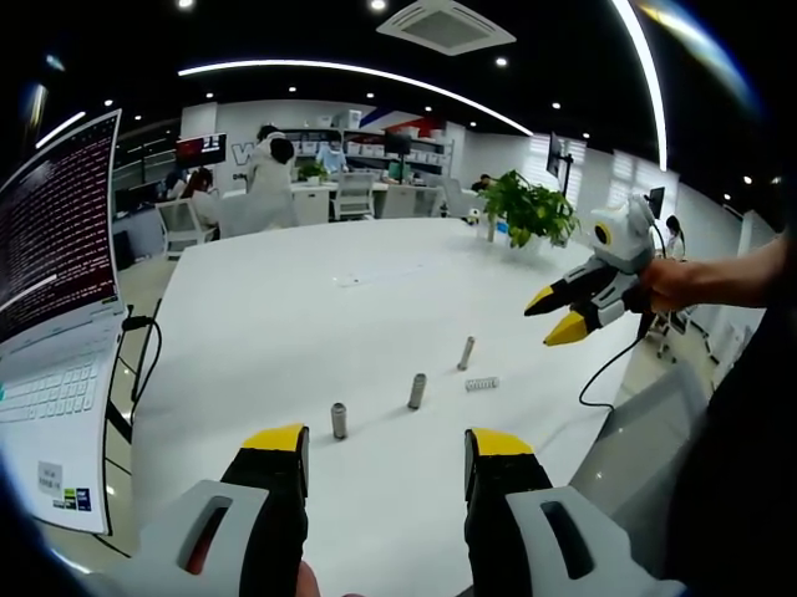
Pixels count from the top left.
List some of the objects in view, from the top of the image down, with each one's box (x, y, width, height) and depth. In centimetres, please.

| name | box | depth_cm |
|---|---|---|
| black monitor | [385, 132, 27, 25] | 368.1 |
| black monitor | [176, 133, 51, 36] | 212.1 |
| black monitor | [547, 133, 16, 46] | 159.4 |
| green potted plant | [299, 160, 29, 24] | 320.7 |
| green potted plant | [482, 170, 97, 79] | 76.7 |
| white office chair | [334, 173, 41, 47] | 296.5 |
| white office chair | [435, 178, 52, 40] | 177.8 |
| white office chair | [379, 185, 38, 34] | 310.8 |
| white office chair | [293, 190, 37, 36] | 275.3 |
| white office chair | [156, 199, 58, 60] | 161.8 |
| metal cylinder | [407, 373, 20, 36] | 30.1 |
| metal spring | [465, 377, 34, 15] | 37.0 |
| metal cylinder | [331, 403, 16, 37] | 24.7 |

